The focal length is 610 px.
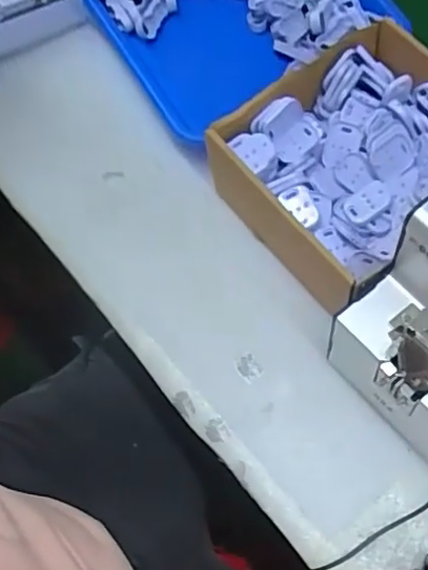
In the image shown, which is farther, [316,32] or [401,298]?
[316,32]

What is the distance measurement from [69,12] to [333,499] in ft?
1.749

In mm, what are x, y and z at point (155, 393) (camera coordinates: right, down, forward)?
(-59, 113, 623)

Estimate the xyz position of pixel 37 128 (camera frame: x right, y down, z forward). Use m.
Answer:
(-0.167, -0.142, 0.664)

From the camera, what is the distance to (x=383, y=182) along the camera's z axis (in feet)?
1.742

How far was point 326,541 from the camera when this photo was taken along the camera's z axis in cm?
41.6

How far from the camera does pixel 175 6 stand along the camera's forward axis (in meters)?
0.687

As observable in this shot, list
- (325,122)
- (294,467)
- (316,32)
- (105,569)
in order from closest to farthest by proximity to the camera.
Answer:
(105,569) < (294,467) < (325,122) < (316,32)

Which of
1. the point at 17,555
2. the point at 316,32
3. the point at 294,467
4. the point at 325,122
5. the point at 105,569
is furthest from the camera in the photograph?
the point at 316,32

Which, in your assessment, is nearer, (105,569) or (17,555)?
(17,555)

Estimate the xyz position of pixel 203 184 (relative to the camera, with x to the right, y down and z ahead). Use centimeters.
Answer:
(-0.6, -8.5, 59.0)

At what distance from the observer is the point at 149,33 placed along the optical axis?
0.684 meters

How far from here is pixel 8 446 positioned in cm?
55.1

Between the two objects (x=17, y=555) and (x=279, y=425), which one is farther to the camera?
(x=279, y=425)

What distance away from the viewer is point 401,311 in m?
0.423

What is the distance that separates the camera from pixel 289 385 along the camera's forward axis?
18.96 inches

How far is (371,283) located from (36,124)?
39.2cm

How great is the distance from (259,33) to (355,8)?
0.097m

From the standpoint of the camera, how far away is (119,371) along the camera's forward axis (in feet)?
2.084

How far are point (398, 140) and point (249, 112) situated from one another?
129 mm

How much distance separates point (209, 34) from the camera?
689 mm

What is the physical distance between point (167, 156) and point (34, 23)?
0.650 ft

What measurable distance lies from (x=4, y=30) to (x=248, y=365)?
411 mm
